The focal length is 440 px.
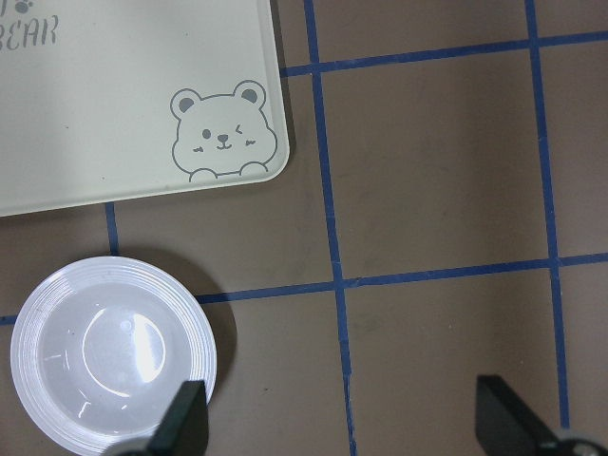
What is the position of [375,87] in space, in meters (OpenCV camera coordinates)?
(0.075, -0.151, 0.476)

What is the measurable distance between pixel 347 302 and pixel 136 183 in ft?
0.88

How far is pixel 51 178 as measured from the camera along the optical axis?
0.49 metres

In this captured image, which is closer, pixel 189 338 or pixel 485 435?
pixel 485 435

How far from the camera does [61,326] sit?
18.92 inches

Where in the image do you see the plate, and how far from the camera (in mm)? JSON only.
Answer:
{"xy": [108, 356], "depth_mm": 498}

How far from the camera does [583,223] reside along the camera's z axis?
1.583ft

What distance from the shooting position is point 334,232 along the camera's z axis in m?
0.49

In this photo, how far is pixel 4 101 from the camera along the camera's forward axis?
48.2 centimetres

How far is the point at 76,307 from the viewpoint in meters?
0.48

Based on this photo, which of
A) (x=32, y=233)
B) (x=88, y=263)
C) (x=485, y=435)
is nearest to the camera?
(x=485, y=435)

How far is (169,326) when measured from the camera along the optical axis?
487mm

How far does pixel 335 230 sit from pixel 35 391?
37.0 cm

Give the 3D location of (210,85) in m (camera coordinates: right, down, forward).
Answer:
(-0.103, -0.153, 0.476)

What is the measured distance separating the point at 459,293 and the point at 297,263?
0.599ft

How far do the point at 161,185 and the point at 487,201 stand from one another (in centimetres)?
35.8

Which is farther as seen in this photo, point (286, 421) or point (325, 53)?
point (286, 421)

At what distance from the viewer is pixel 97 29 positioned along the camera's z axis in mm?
475
